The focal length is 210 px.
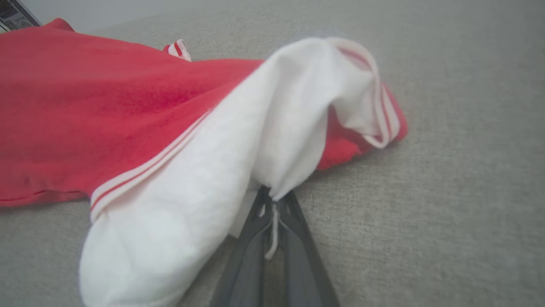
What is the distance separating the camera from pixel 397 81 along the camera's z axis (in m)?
0.11

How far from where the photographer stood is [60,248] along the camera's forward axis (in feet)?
0.37

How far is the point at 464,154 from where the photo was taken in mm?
81

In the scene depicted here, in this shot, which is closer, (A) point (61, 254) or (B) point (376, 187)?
(B) point (376, 187)

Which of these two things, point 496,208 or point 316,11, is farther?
point 316,11

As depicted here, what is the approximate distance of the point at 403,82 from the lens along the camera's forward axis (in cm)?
10.6

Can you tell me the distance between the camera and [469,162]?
0.08m

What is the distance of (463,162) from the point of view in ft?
0.26

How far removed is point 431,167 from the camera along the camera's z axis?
8.3cm

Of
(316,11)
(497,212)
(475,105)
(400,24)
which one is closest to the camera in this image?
(497,212)

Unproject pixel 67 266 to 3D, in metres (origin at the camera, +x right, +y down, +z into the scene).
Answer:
(-0.106, 0.050, 0.105)

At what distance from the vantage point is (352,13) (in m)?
0.16

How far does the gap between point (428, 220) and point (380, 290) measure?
1.21 inches

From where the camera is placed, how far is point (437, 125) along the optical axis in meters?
0.09

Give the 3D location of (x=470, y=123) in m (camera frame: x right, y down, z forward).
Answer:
(0.085, -0.020, 0.086)

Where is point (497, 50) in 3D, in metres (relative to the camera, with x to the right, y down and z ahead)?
(0.122, -0.065, 0.104)

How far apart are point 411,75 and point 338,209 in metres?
0.08

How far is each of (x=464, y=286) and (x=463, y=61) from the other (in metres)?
0.11

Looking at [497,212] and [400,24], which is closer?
[497,212]

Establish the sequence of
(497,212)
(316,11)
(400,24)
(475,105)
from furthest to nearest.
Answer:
(316,11)
(400,24)
(475,105)
(497,212)

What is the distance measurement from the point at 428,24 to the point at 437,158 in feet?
0.34

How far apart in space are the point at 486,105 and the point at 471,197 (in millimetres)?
47

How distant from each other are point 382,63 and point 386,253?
0.334 ft
